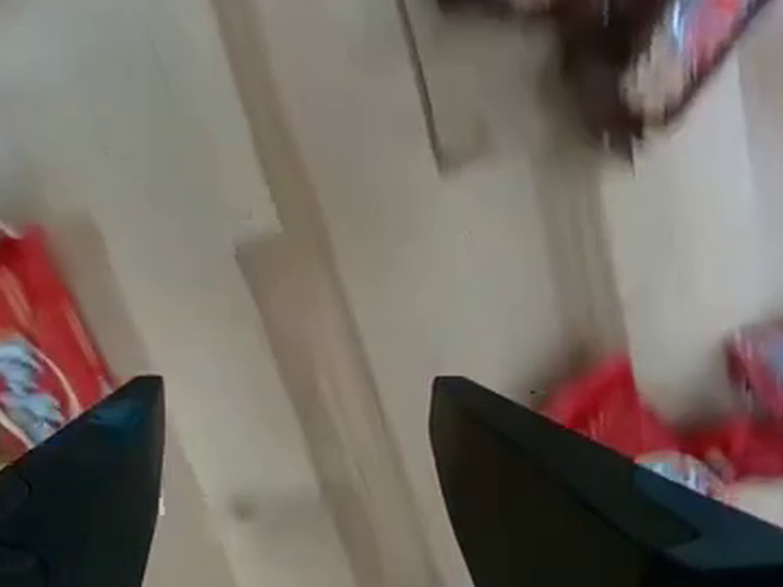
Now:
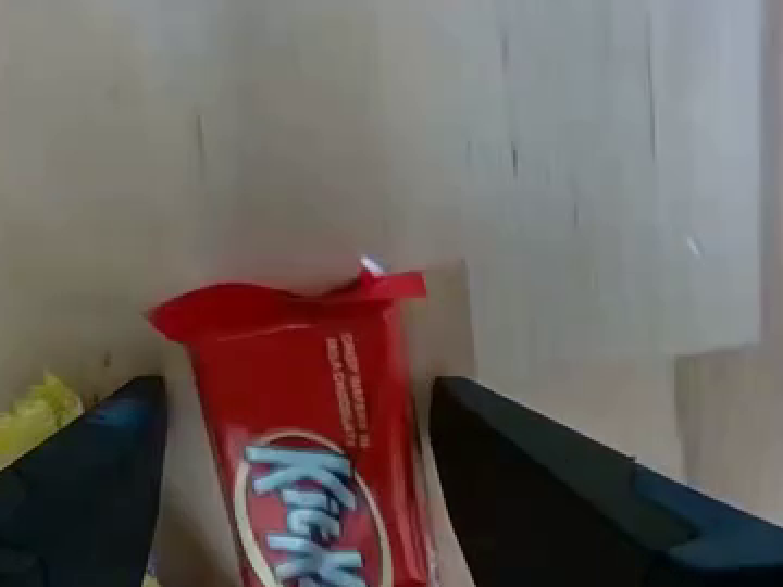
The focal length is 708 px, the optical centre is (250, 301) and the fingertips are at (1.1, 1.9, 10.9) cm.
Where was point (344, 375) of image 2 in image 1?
[13, 293]
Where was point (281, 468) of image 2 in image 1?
out of view
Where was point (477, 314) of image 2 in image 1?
[105, 240]
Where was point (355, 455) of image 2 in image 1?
[32, 336]
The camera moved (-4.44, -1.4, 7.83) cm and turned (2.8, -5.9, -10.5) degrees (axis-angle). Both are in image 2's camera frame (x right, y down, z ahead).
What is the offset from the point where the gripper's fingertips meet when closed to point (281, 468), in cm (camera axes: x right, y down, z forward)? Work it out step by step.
In image 1: out of view, so can't triangulate
Depth ≈ 9.3 cm
Right of the camera = (x - centre x) * depth / focal length = (281 - 250) * 9.3 / 708 = 0.4 cm
Down from the camera = (y - centre y) * depth / focal length = (468 - 301) * 9.3 / 708 = 2.2 cm
From the fingertips = (right, down, depth) - fingertips = (0.4, 2.2, 9.3) - (1.1, 1.9, 10.9) = (-0.7, 0.3, -1.6) cm
Between the fingers? yes
